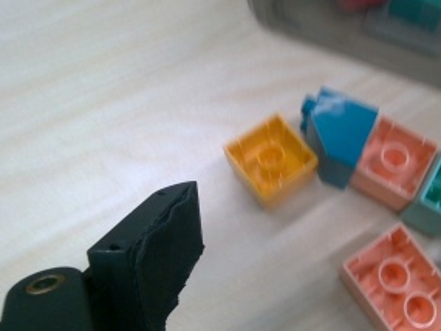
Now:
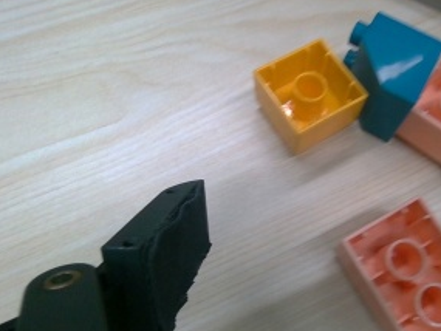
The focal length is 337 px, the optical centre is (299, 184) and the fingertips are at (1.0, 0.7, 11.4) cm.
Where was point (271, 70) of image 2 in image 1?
[237, 144]
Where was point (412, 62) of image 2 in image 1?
[350, 131]
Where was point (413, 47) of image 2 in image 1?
[351, 117]
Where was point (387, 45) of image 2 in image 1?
[329, 118]
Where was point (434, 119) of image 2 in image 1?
[374, 175]
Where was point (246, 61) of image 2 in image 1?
[220, 131]
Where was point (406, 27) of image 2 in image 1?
[344, 99]
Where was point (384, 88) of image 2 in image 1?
[329, 153]
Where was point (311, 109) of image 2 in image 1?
[274, 172]
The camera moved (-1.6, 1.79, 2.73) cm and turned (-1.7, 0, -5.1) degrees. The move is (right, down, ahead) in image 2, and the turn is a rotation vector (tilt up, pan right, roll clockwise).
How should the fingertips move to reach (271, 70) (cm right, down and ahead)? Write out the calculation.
Same point in image 1: (237, 144)
Lens distortion: small
Corrected for the turn = (237, 144) rotated by (1.7, 0, 5.1) degrees = (241, 128)
Disparity in y = 128 - 70 = 58 px
Pixels from centre = 128 - 184 = -56 px
Depth = (focal length · move down - pixels from centre · move ahead) / disparity = (337 · 1.79 - (-56) · 2.73) / 58 = (603.23 - (-152.88)) / 58 = 756.11 / 58 = 13.0 cm
Right of the camera = (x - centre x) · depth / focal length = (271 - 299) · 13.0 / 337 = -1.1 cm
Down from the camera = (y - centre y) · depth / focal length = (70 - 184) · 13.0 / 337 = -4.4 cm
Offset = (right, down, depth) - fingertips = (-1.1, -4.4, 13.0) - (1.0, 0.7, 11.4) = (-2.1, -5.1, 1.6) cm
Between the fingers? no
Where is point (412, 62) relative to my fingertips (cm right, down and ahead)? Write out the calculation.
Same point in image 1: (350, 131)
Lens distortion: small
Corrected for the turn = (350, 131) rotated by (1.7, 0, 5.1) degrees = (355, 125)
Disparity in y = 125 - 62 = 63 px
Pixels from centre = 125 - 184 = -59 px
Depth = (focal length · move down - pixels from centre · move ahead) / disparity = (337 · 1.79 - (-59) · 2.73) / 63 = (603.23 - (-161.07)) / 63 = 764.3 / 63 = 12.1 cm
Right of the camera = (x - centre x) · depth / focal length = (412 - 299) · 12.1 / 337 = 4.1 cm
Down from the camera = (y - centre y) · depth / focal length = (62 - 184) · 12.1 / 337 = -4.4 cm
Offset = (right, down, depth) - fingertips = (4.1, -4.4, 12.1) - (1.0, 0.7, 11.4) = (3.1, -5.1, 0.7) cm
Between the fingers? no
